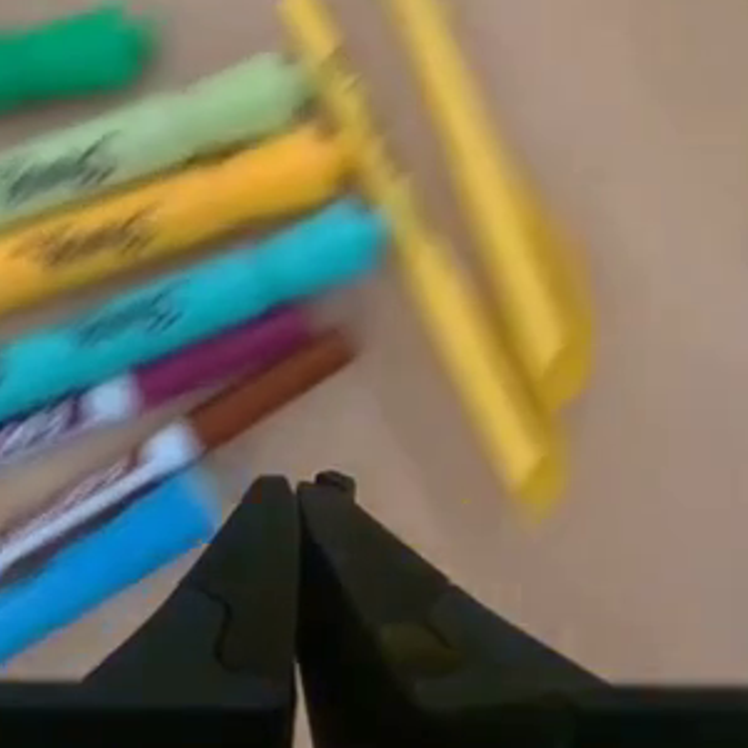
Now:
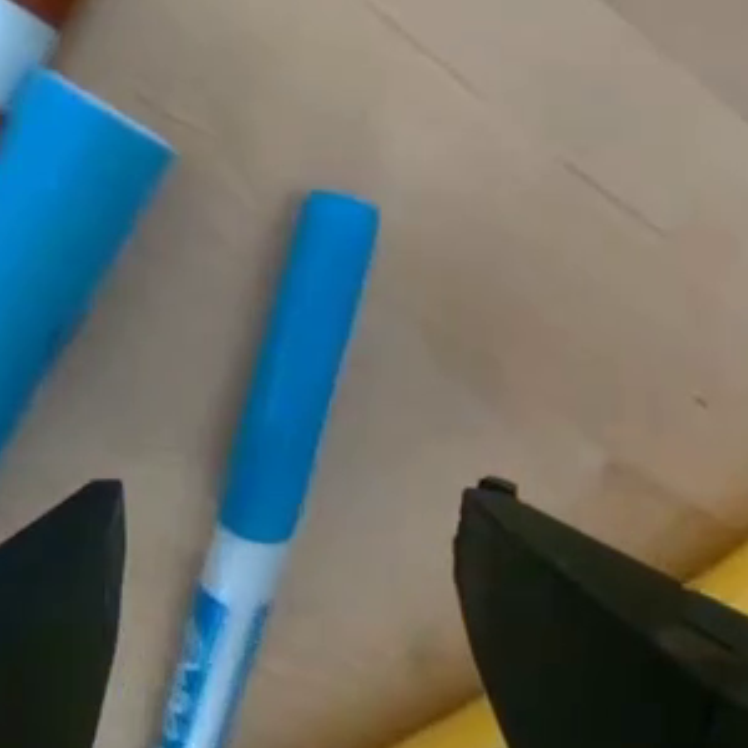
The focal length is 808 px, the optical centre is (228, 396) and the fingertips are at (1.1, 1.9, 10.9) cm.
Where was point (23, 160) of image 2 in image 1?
[148, 516]
